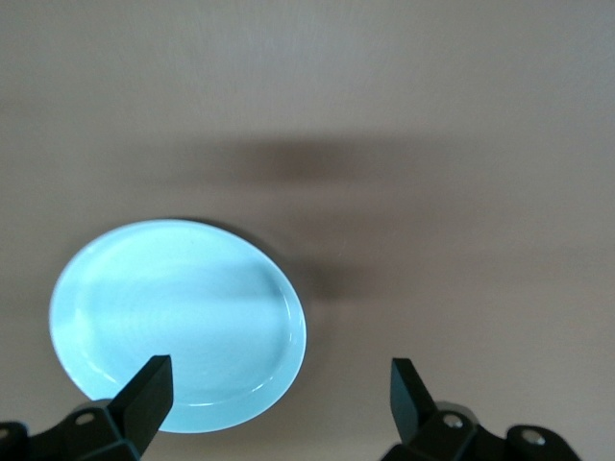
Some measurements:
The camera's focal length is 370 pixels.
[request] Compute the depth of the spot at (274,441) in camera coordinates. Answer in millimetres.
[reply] 338 millimetres
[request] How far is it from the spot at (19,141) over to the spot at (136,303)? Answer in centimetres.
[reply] 13.4 centimetres
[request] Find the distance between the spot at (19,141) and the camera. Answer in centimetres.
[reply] 24.1 centimetres
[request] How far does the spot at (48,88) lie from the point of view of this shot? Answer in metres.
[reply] 0.232 metres
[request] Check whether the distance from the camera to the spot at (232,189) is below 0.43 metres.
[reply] yep
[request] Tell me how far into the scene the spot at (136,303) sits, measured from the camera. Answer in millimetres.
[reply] 283 millimetres
